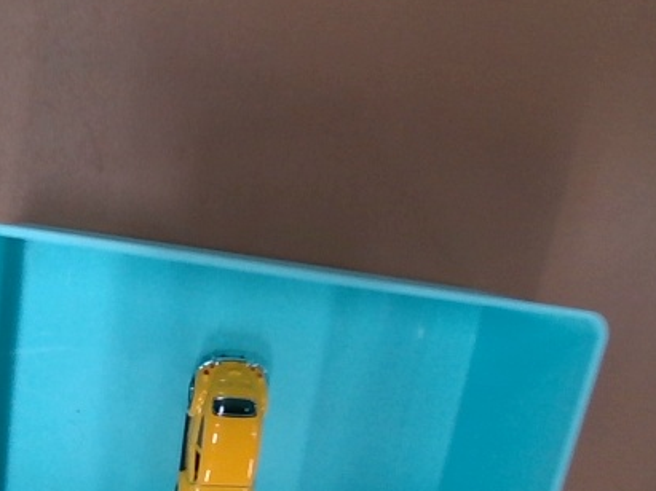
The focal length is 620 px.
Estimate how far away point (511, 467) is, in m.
0.367
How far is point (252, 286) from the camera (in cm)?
36.7
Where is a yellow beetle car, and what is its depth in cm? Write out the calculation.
Location: (227, 399)
Endpoints: (184, 435), (259, 445)
Span in pixels = √((259 - 184)² + (445 - 435)²) = 76 px
Actual span ≈ 4.4 cm
Depth = focal length × actual span / span in pixels = 620 × 4.4 / 76 = 35.9 cm
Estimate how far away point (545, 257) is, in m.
0.411
